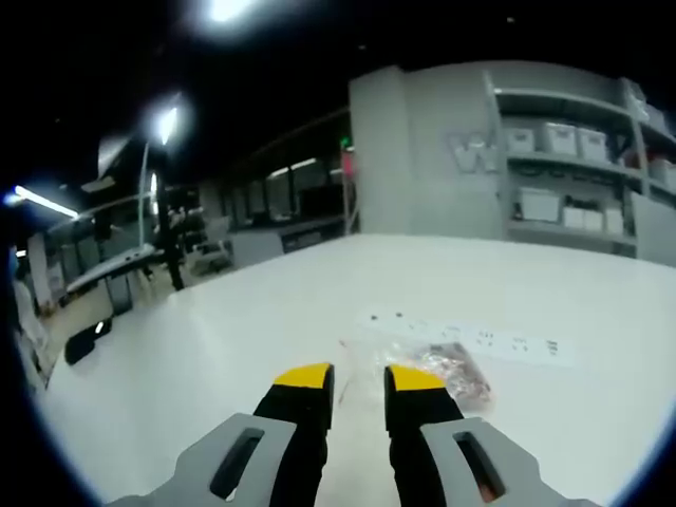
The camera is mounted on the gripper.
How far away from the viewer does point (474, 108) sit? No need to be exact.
Around 1.54 m.
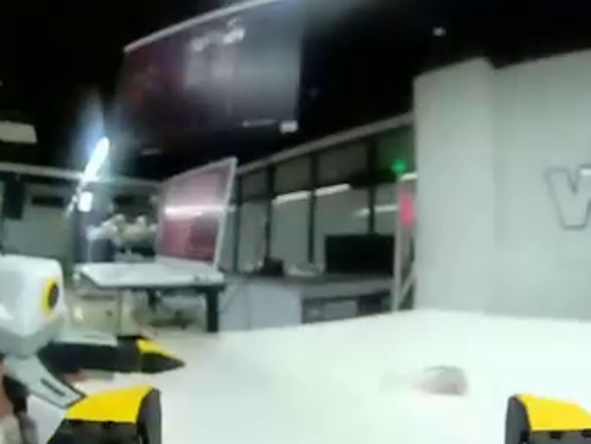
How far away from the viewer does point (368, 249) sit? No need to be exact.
Around 3.29 m.
